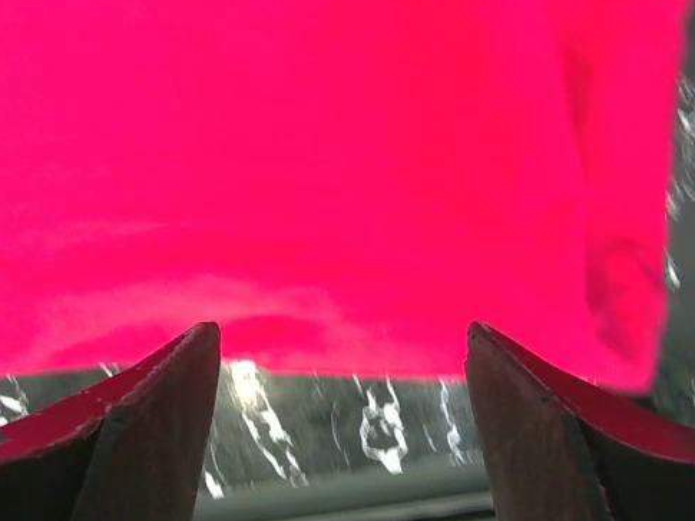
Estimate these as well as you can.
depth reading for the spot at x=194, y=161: 26.7 cm
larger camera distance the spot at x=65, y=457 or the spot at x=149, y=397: the spot at x=149, y=397
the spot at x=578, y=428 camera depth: 8.1 cm
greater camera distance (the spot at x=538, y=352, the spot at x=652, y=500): the spot at x=538, y=352
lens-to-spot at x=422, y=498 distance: 32.1 cm
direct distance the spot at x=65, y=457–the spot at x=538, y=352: 21.2 cm
